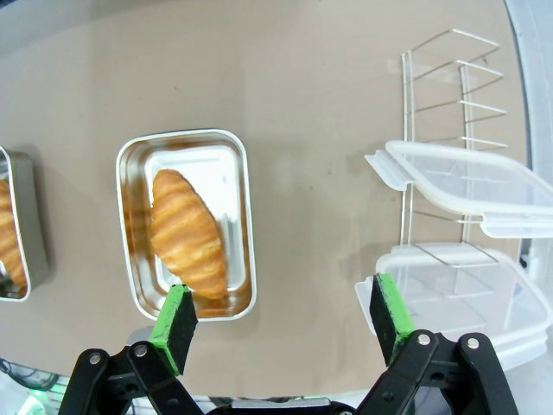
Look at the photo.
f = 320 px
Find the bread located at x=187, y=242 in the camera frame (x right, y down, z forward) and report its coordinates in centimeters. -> -8.7, 2.8, 29.6
